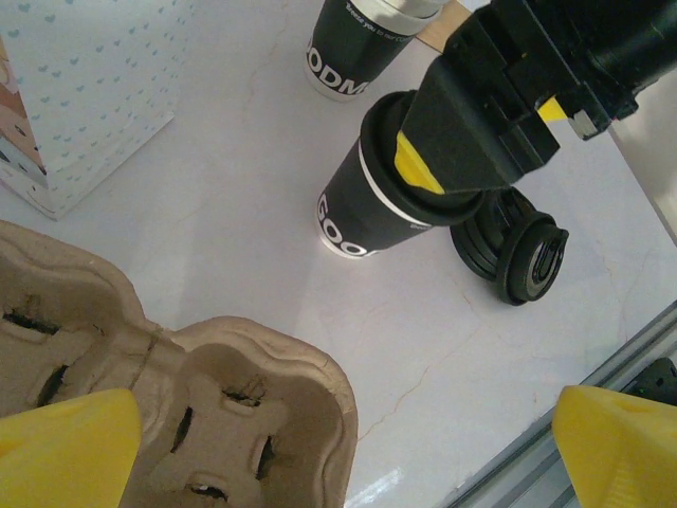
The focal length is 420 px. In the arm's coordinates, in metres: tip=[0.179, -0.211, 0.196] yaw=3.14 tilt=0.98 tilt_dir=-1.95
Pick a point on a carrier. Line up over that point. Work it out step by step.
Carrier: at (212, 402)
Where the gripper would land: (210, 429)
Gap right in the image: about -0.001 m
Gap up in the image: about 0.013 m
Image right, in the arm's axes = (cos(yaw), sin(yaw)) = (cos(3.14), sin(3.14)) = (-1.000, 0.002)
Image up, in the arm's axes = (-sin(yaw), cos(yaw)) = (-0.002, -1.000)
Move = gap right * image right + gap up * image up = -0.001 * (-1.000, 0.002) + 0.013 * (-0.002, -1.000) = (0.001, -0.013) m
Goal = tip + move = (0.179, -0.211) + (0.001, -0.013) = (0.180, -0.224) m
Distance to move = sqrt(0.001^2 + (-0.013)^2) = 0.013 m
Lined up to begin with (within 0.02 m)? 0.013 < 0.02, so yes
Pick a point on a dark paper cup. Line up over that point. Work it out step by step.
Dark paper cup: at (366, 206)
Where the gripper would land: (210, 429)
Gap right in the image: about 0.068 m
Gap up in the image: about 0.123 m
Image right, in the arm's axes = (cos(yaw), sin(yaw)) = (cos(3.14), sin(3.14)) = (-1.000, 0.002)
Image up, in the arm's axes = (-sin(yaw), cos(yaw)) = (-0.002, -1.000)
Move = gap right * image right + gap up * image up = 0.068 * (-1.000, 0.002) + 0.123 * (-0.002, -1.000) = (-0.068, -0.123) m
Goal = tip + move = (0.179, -0.211) + (-0.068, -0.123) = (0.111, -0.334) m
Distance to move = sqrt((-0.068)^2 + (-0.123)^2) = 0.141 m
Lined up to begin with (within 0.02 m)? 0.141 >= 0.02, so no
